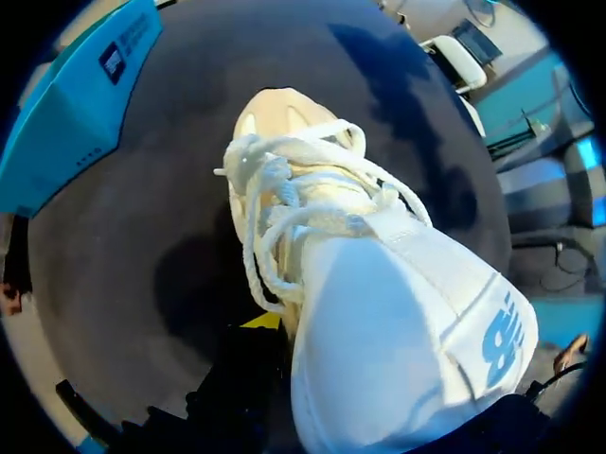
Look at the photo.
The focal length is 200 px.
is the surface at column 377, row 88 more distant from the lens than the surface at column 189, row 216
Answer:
Yep
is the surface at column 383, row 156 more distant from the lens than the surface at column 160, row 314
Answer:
Yep
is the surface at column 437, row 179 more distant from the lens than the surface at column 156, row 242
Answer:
Yep
